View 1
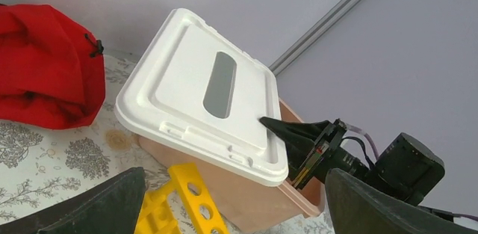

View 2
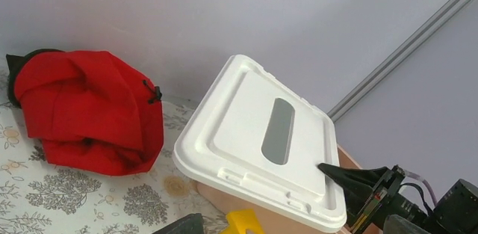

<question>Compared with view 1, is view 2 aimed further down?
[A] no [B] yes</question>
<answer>A</answer>
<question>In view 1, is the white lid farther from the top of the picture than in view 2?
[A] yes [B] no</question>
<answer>B</answer>
